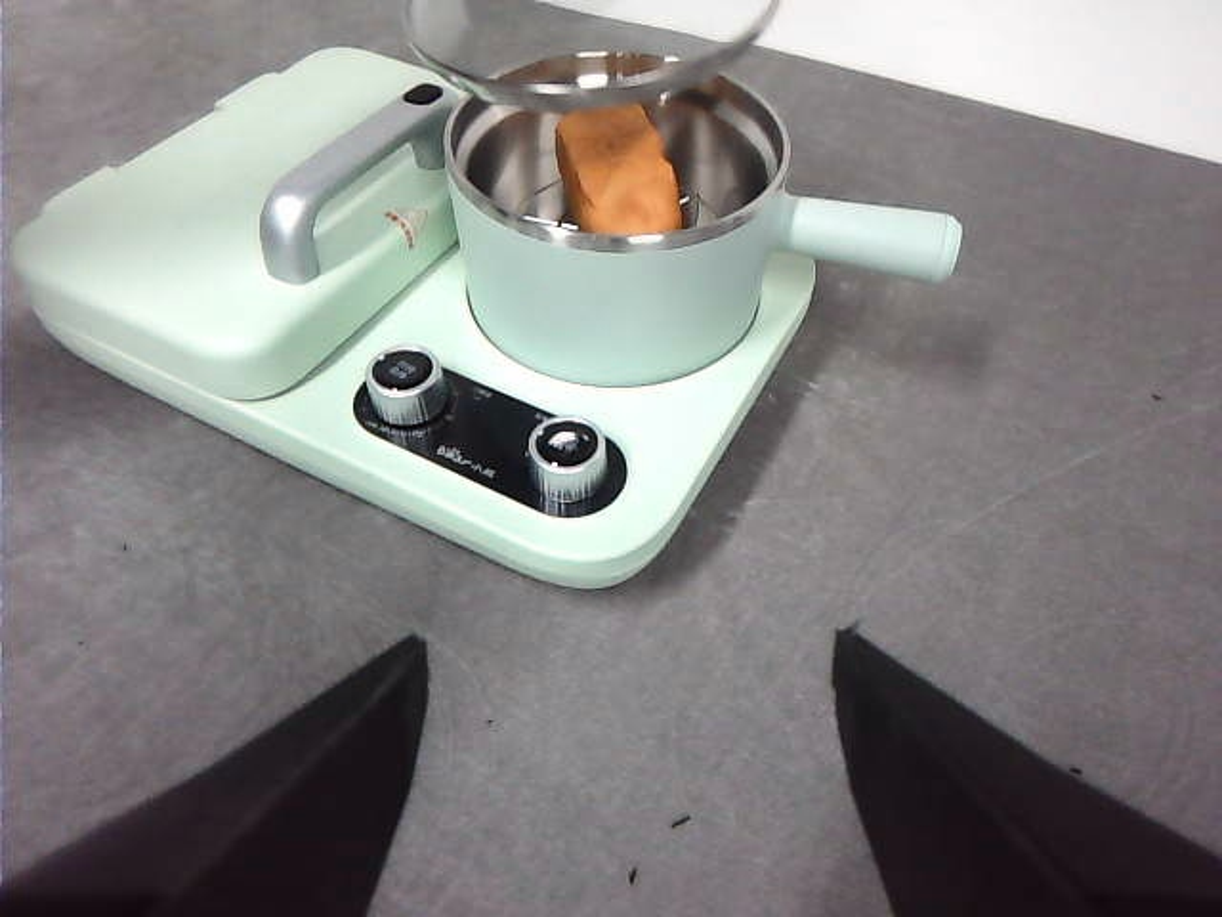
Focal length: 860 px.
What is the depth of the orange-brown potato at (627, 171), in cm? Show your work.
Real span ≈ 5.0 cm
Endpoints: (563, 182), (669, 164)
Span in pixels = √((669 - 563)² + (182 - 164)²) = 108 px
Distance = focal length · real span / span in pixels = 860 · 5.0 / 108 = 39.8 cm
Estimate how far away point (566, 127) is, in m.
0.40
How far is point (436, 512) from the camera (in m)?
0.37
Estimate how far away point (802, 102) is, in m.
0.70
